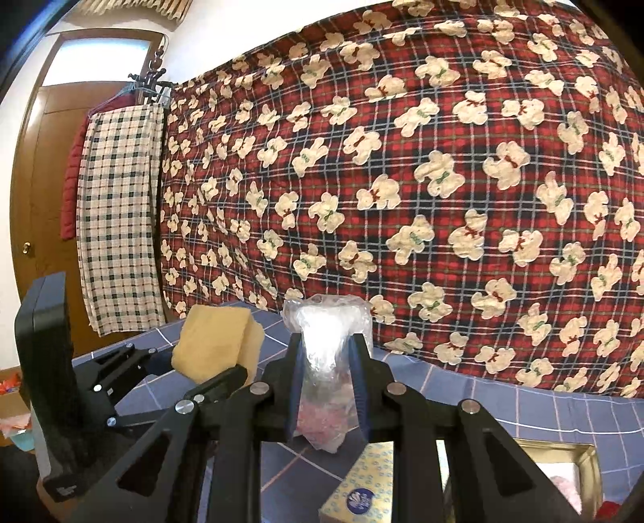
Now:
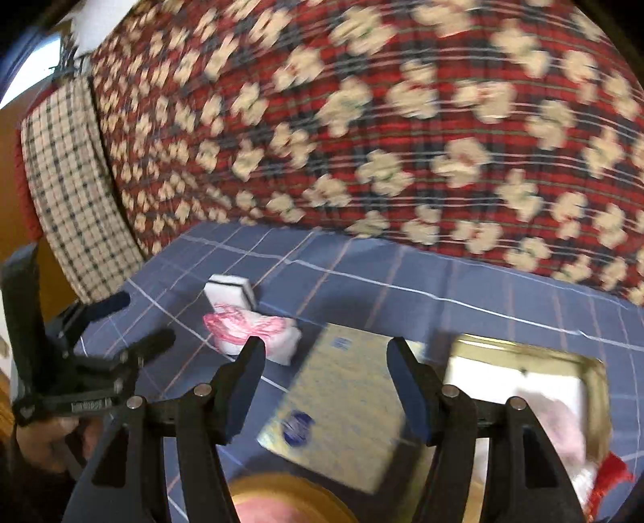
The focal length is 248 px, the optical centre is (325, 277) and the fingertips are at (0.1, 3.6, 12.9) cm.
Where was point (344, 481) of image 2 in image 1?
out of view
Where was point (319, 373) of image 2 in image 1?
[377, 460]
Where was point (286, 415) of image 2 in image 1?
[350, 491]
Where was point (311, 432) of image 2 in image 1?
[372, 502]
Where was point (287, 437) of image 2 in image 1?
[350, 507]
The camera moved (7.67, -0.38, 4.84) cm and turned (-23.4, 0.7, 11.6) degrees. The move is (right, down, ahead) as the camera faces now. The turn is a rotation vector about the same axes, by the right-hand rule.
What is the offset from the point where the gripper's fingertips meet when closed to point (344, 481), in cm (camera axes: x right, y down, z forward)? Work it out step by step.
In image 1: out of view, so can't triangulate
Estimated depth ≈ 12.0 cm
Right of the camera ≈ 1.2 cm
Down from the camera ≈ 13.3 cm
From the fingertips = (right, down, depth) − fingertips = (1.2, 13.3, 12.0) − (0.1, 3.6, 12.9) = (1.1, 9.7, -0.9) cm
Between the fingers? no
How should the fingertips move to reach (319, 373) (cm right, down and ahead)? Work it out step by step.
In image 1: (377, 460)
Lens distortion: too large to triangulate
Estimated depth ≈ 18.8 cm
Right of the camera ≈ -0.5 cm
Down from the camera ≈ 7.8 cm
From the fingertips = (right, down, depth) − fingertips = (-0.5, 7.8, 18.8) − (0.1, 3.6, 12.9) = (-0.6, 4.2, 5.9) cm
Between the fingers? no
